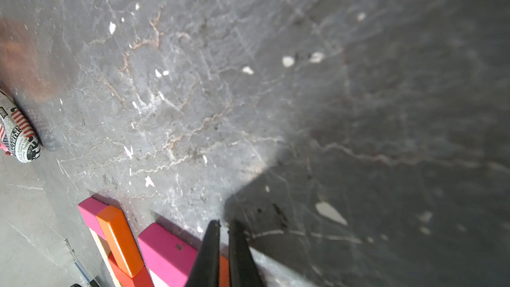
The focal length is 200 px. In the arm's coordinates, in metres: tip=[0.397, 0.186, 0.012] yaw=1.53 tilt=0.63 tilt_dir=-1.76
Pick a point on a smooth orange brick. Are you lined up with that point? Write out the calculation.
Smooth orange brick: pixel (111, 218)
Where the gripper would land if it went straight down: (234, 222)
Gap right in the picture: about -0.127 m
Gap up in the picture: about -0.067 m
Picture right, in the arm's axes = (cos(yaw), sin(yaw)) = (cos(1.53), sin(1.53)) = (0.041, 0.999)
Picture up, in the arm's axes = (-sin(yaw), cos(yaw)) = (-0.999, 0.041)
Move = gap right * picture right + gap up * picture up = -0.127 * (0.041, 0.999) + (-0.067) * (-0.999, 0.041) = (0.062, -0.130) m
Goal = tip + move = (0.397, 0.186) + (0.062, -0.130) = (0.459, 0.056) m
Distance to move = sqrt(0.062^2 + (-0.130)^2) = 0.144 m
Lined up (within 0.02 m)? 0.144 >= 0.02, so no
